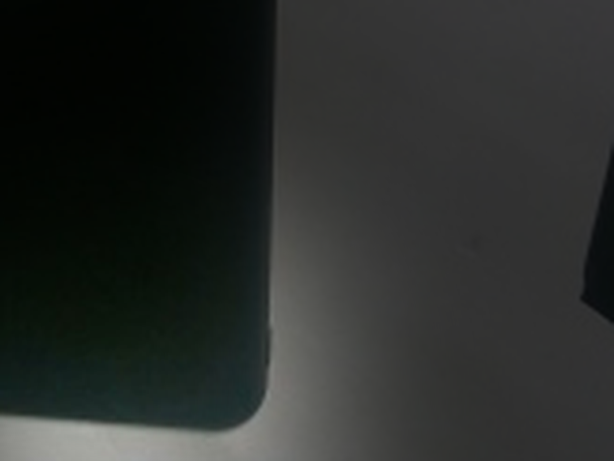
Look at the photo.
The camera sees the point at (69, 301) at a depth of 15.5 cm.
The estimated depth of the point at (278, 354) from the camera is 22.1 cm.
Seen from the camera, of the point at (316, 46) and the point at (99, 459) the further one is the point at (316, 46).
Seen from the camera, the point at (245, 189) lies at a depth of 14.4 cm.
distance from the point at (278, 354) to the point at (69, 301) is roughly 7.8 cm
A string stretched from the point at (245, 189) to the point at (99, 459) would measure 10.0 cm.
